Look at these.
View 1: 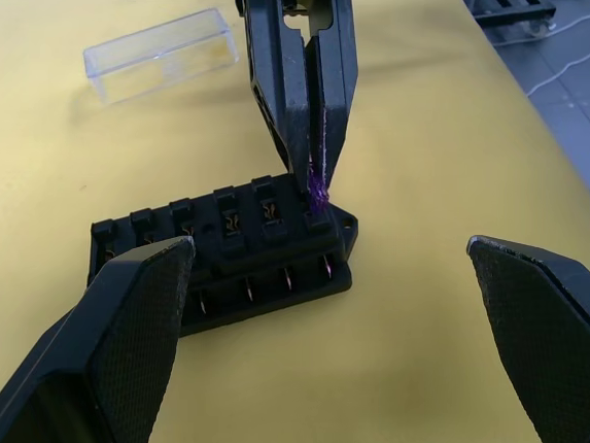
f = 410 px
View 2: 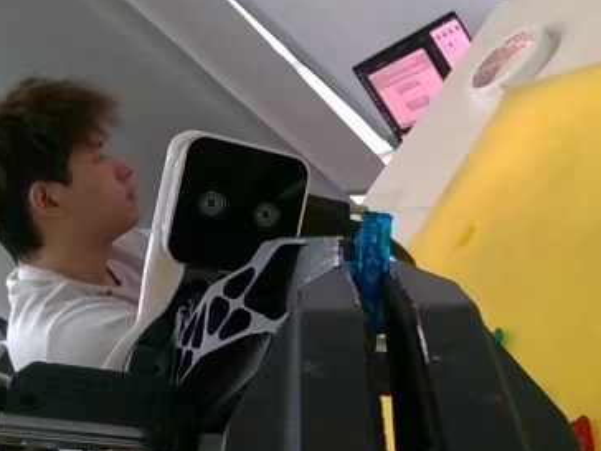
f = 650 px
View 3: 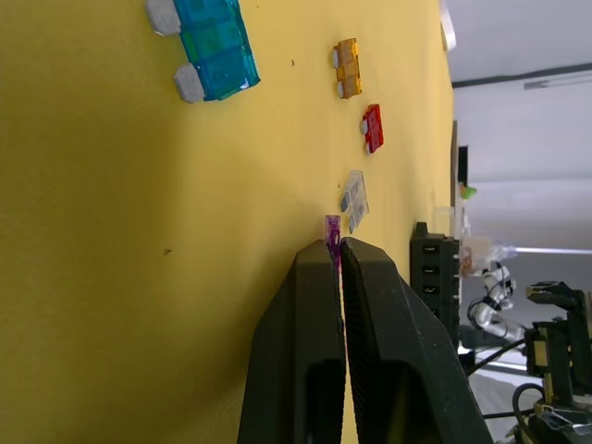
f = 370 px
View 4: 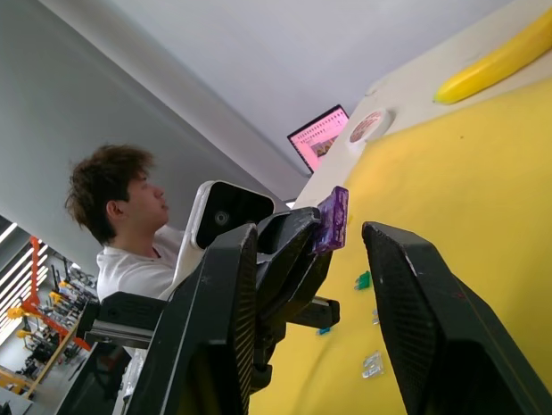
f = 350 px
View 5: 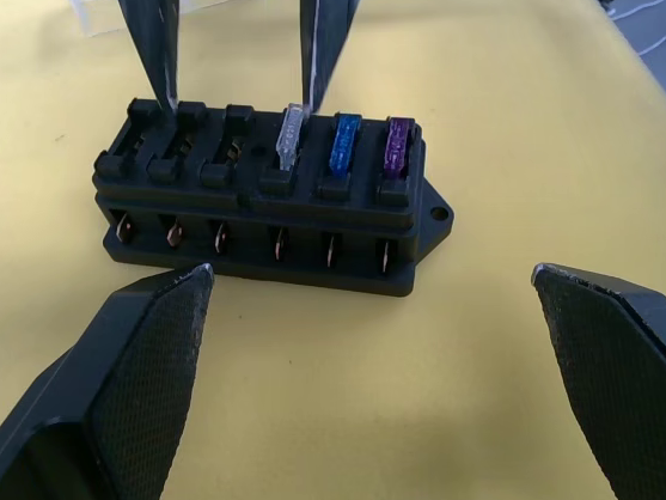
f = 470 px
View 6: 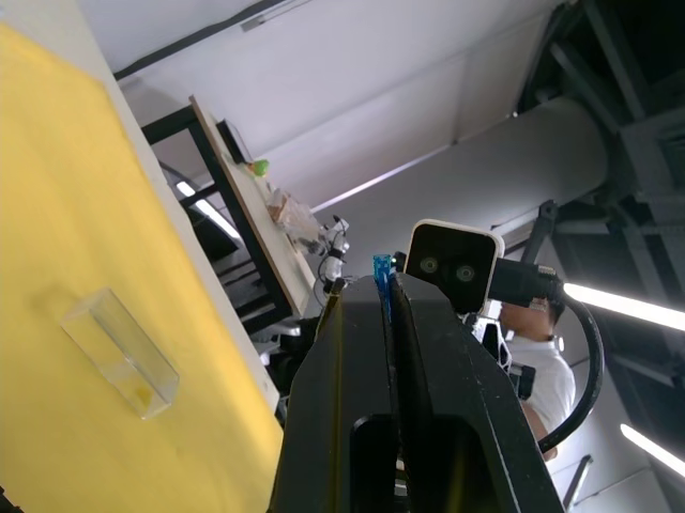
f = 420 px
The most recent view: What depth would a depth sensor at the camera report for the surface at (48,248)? 11.0 inches
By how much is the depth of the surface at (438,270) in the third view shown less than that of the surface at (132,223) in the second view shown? 26.6 inches
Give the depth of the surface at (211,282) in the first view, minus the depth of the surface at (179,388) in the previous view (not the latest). 2.0 inches
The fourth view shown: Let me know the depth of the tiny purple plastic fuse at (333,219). 4.2 inches
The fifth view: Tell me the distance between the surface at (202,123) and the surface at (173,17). 1.1 inches
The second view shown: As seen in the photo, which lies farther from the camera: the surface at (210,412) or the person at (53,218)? The person at (53,218)
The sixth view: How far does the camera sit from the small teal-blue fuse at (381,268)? 3.9 inches
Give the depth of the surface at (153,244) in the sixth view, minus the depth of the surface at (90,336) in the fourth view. 13.3 inches
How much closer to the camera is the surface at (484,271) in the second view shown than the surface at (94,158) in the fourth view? 17.3 inches
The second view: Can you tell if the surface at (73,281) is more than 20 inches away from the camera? Yes
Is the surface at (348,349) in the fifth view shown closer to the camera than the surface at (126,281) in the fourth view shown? Yes
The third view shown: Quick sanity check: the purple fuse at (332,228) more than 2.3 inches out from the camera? Yes
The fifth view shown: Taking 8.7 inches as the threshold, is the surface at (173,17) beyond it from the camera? No
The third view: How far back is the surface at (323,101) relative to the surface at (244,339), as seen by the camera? 1.5 inches
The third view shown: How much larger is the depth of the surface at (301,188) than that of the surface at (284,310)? 1.1 inches
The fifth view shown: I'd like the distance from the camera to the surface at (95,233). 5.8 inches
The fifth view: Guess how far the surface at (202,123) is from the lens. 5.1 inches
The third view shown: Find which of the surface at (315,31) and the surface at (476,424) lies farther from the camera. The surface at (315,31)
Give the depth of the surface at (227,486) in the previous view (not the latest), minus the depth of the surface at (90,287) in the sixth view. -8.0 inches
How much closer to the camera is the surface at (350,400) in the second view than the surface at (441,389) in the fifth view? 1.9 inches
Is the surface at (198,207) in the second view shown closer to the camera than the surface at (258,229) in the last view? Yes
